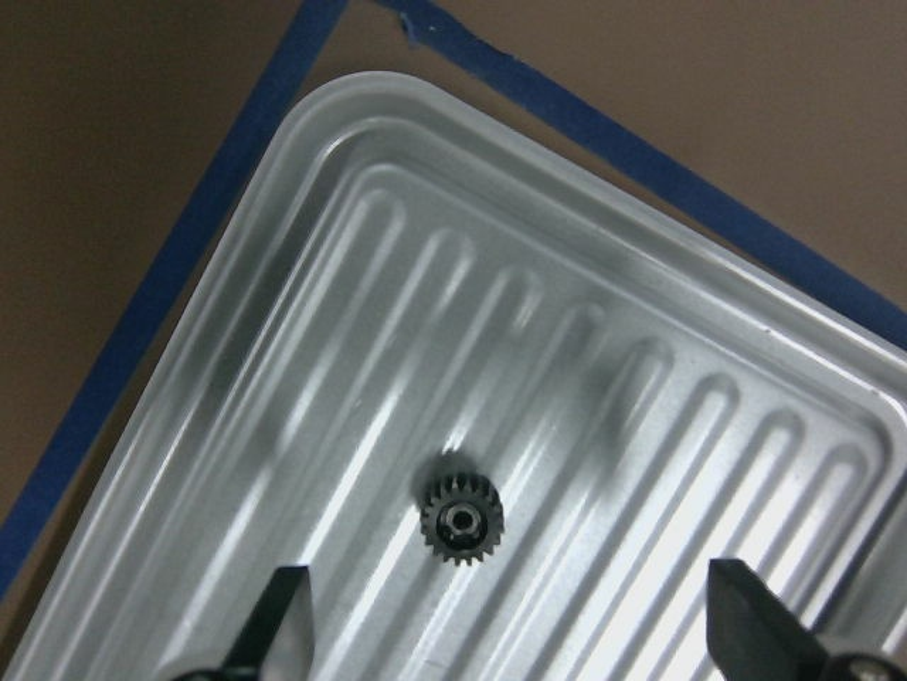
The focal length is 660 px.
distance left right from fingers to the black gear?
0.011 m left
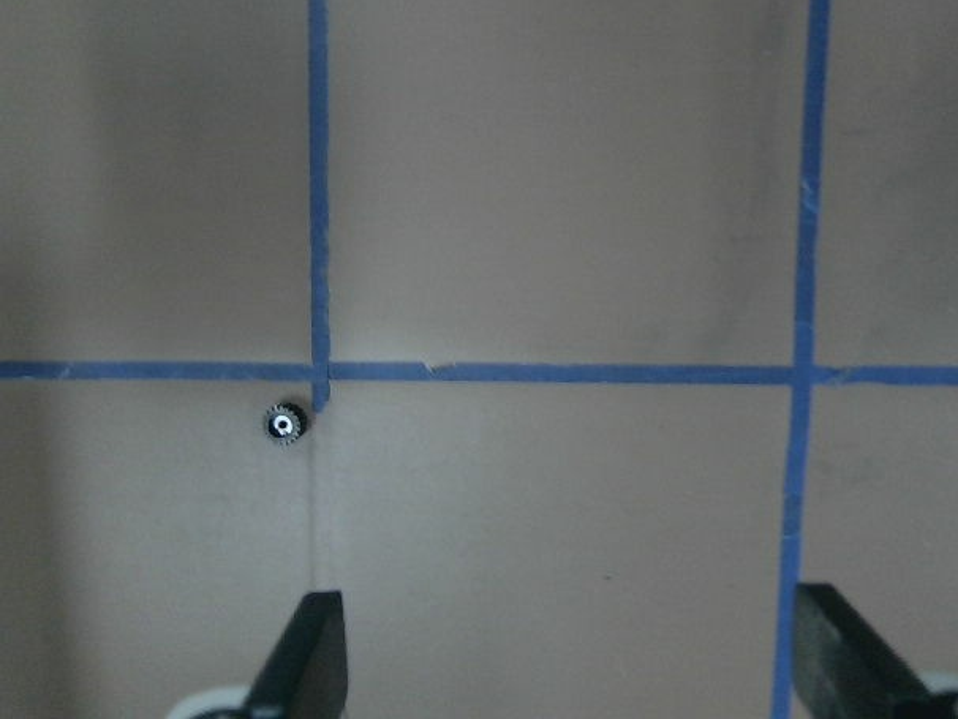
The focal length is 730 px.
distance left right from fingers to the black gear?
0.129 m left
